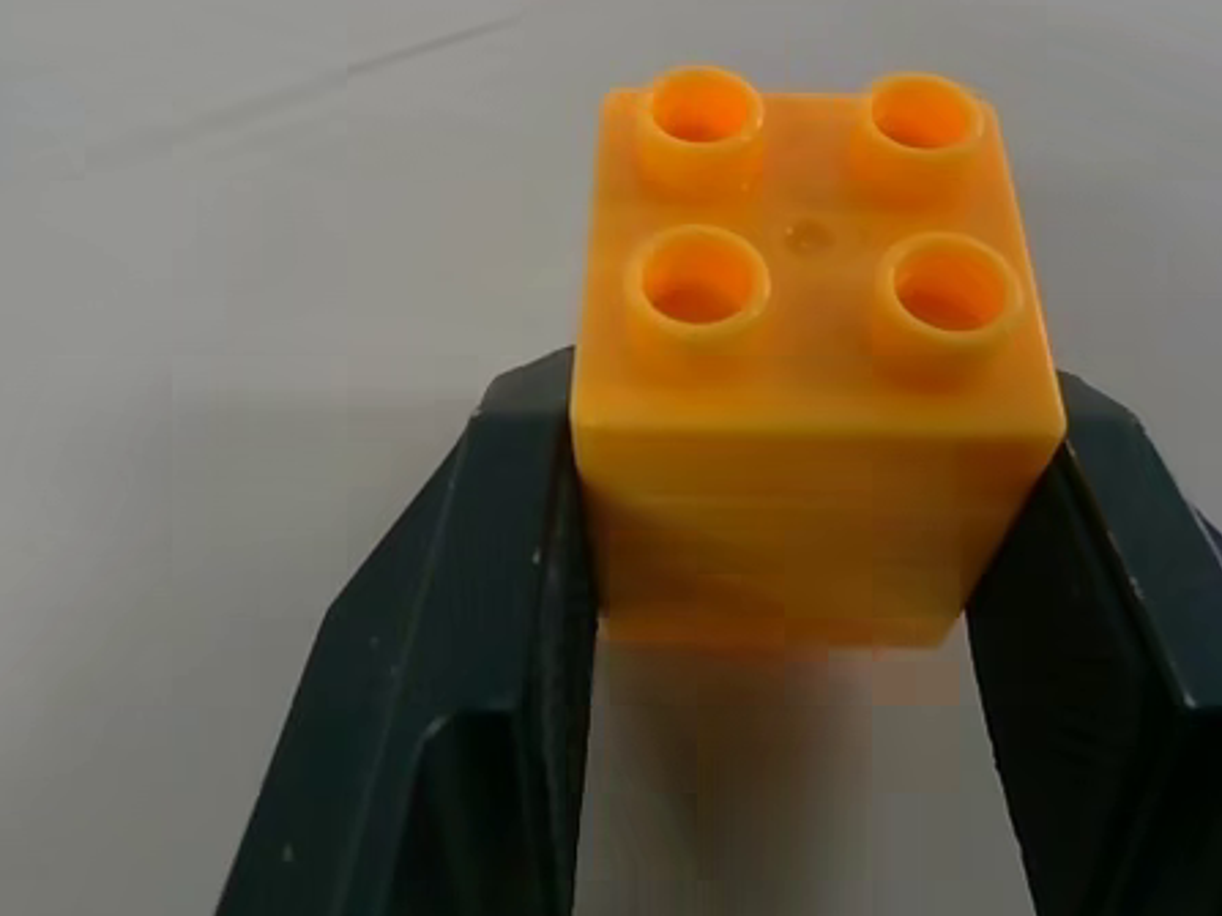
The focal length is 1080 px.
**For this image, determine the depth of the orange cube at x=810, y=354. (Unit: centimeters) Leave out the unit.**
7.2

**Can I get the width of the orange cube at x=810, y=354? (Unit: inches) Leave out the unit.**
1.3

